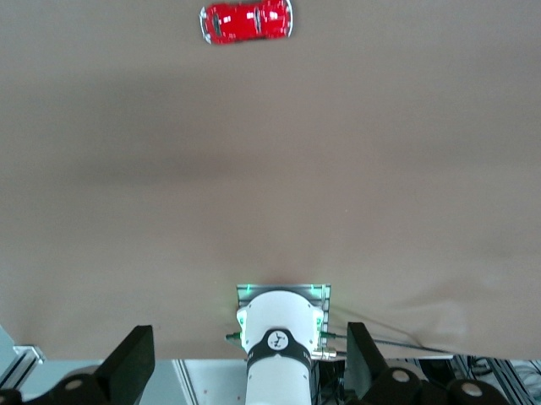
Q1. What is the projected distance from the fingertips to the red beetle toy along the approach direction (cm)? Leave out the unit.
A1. 26.7

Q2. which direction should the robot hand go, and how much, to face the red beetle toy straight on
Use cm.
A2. 2.1 to the left; 27.0 up

